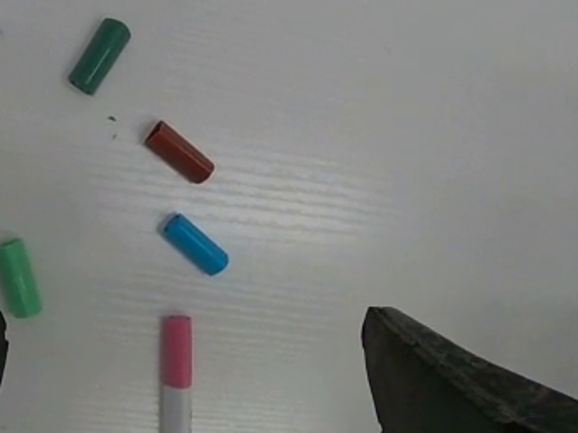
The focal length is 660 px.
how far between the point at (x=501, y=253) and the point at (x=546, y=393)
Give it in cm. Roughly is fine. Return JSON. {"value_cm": 29}
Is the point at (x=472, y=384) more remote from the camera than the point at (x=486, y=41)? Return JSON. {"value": false}
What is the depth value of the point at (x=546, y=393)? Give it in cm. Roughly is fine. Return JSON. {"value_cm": 10}
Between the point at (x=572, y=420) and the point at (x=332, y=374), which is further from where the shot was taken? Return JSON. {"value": "point at (x=332, y=374)"}
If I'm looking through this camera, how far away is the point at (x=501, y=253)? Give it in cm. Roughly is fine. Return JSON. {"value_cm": 38}
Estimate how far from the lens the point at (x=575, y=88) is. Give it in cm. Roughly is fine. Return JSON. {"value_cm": 40}
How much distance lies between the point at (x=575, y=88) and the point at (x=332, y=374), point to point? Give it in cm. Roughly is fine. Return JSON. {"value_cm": 22}
